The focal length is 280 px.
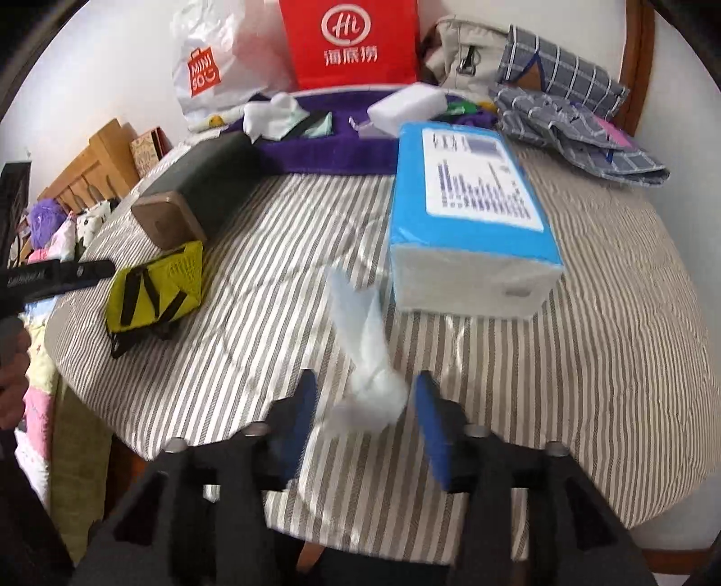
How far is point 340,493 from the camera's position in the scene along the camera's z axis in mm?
117

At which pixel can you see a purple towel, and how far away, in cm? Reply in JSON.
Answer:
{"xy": [333, 149], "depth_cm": 23.2}

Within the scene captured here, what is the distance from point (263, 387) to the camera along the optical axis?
14.9cm

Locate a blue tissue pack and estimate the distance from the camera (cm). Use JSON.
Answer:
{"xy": [473, 216], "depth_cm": 12.3}

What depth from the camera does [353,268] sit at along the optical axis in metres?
0.188

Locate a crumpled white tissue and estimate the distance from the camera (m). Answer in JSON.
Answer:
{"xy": [370, 397], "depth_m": 0.142}

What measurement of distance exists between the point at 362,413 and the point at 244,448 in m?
0.081

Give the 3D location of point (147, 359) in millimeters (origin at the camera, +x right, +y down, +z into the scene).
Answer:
(-170, 41, 163)

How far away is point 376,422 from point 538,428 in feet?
0.304

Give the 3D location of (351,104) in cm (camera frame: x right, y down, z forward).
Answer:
(-2.3, -31.1, 34.3)

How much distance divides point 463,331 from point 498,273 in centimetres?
4.7

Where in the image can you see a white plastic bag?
(211, 59)

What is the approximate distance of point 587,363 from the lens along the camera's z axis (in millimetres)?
137

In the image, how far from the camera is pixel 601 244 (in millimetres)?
189

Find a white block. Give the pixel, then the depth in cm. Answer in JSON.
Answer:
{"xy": [405, 105], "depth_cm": 23.7}

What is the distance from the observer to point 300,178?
0.258 metres

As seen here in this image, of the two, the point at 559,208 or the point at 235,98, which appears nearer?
the point at 559,208

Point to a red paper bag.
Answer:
(352, 40)

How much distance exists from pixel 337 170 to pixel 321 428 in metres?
0.228

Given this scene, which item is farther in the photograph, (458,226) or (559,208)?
(559,208)

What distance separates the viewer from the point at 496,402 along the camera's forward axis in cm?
13.5

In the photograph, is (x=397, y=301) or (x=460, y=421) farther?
(x=397, y=301)

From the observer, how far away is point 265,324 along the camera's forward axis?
171 millimetres
